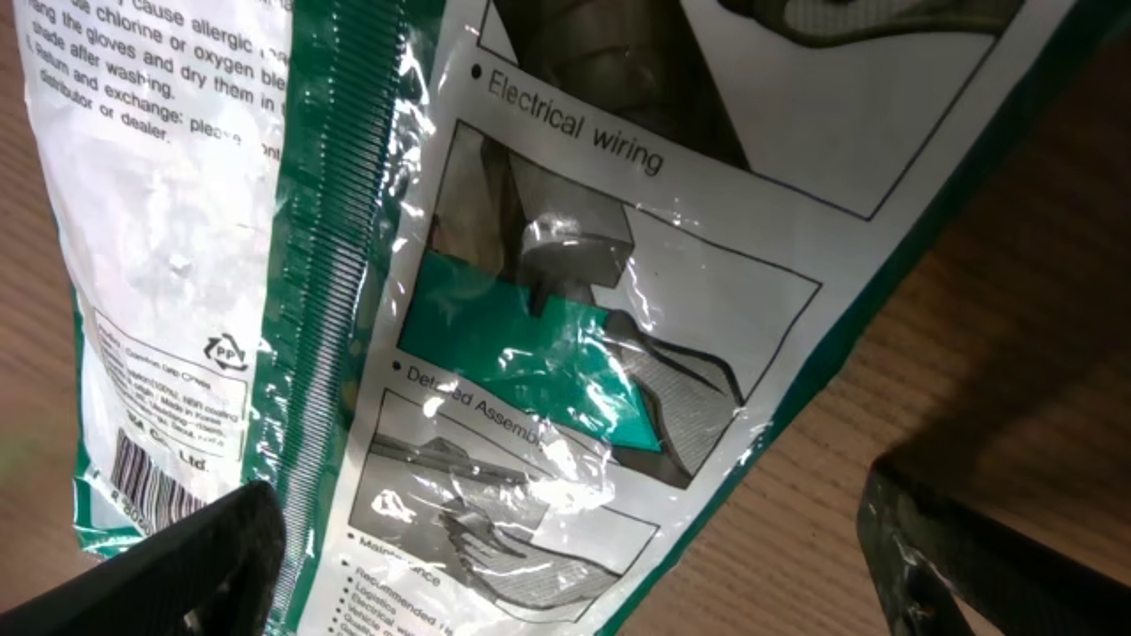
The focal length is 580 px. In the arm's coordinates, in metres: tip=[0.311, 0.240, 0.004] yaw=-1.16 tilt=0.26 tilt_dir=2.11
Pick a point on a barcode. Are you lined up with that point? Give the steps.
Barcode: at (152, 469)
Going straight down, the gripper lands at: (568, 501)
Gap right in the image: about -0.091 m
Gap up in the image: about -0.012 m, after correcting for the viewing angle (in raw pixels, the point is above the landing spot)
Image right, in the arm's axes = (cos(yaw), sin(yaw)) = (cos(-1.16), sin(-1.16)) = (0.399, -0.917)
Image up, in the arm's axes = (-sin(yaw), cos(yaw)) = (0.917, 0.399)
Move = gap right * image right + gap up * image up = -0.091 * (0.399, -0.917) + (-0.012) * (0.917, 0.399) = (-0.047, 0.079) m
New position = tip + move = (0.311, 0.240) + (-0.047, 0.079) = (0.264, 0.319) m
Length of the move = sqrt((-0.047)^2 + 0.079^2) = 0.092 m
Lined up (within 0.02 m)? 0.092 >= 0.02, so no
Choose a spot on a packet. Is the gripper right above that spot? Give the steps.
Packet: at (529, 302)
Going straight down, the gripper lands at: (568, 501)
Gap right in the image: about -0.005 m
Gap up in the image: about 0.038 m
Image right, in the arm's axes = (cos(yaw), sin(yaw)) = (cos(-1.16), sin(-1.16)) = (0.399, -0.917)
Image up, in the arm's axes = (-sin(yaw), cos(yaw)) = (0.917, 0.399)
Move = gap right * image right + gap up * image up = -0.005 * (0.399, -0.917) + 0.038 * (0.917, 0.399) = (0.033, 0.020) m
New position = tip + move = (0.311, 0.240) + (0.033, 0.020) = (0.344, 0.260) m
Length of the move = sqrt(0.033^2 + 0.020^2) = 0.039 m
Lined up (within 0.02 m)? 0.039 >= 0.02, so no
